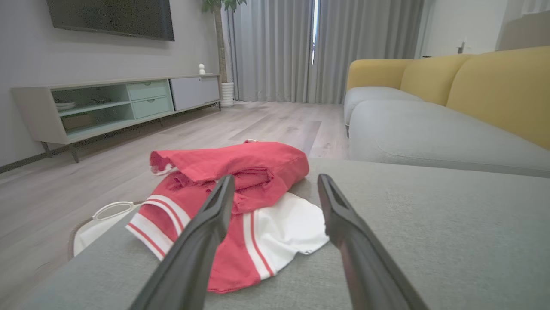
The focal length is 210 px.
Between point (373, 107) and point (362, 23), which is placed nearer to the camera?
point (373, 107)

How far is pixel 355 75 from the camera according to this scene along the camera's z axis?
8.529ft

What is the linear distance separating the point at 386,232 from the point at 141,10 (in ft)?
8.792

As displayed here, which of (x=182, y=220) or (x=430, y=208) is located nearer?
(x=182, y=220)

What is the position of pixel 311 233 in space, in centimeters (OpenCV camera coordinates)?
(4.2, 8.0, 24.4)

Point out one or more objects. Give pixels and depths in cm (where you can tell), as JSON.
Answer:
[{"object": "low TV cabinet", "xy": [111, 103], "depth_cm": 163.1}, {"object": "garment", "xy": [240, 189]}]

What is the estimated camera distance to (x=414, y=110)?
1003mm

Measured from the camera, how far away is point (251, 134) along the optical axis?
194.1cm

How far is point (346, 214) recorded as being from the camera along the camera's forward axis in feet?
0.251

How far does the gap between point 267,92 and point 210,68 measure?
105.8 centimetres

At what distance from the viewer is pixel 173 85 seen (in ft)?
6.796

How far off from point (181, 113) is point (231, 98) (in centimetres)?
81.1

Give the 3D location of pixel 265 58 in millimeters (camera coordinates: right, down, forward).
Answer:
(-166, -1816, 3579)

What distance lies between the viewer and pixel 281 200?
29.0cm

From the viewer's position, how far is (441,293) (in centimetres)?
17.9

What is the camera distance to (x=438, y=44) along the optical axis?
2.251 metres

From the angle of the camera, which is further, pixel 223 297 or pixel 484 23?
pixel 484 23

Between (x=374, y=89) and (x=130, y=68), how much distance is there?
2.416 meters
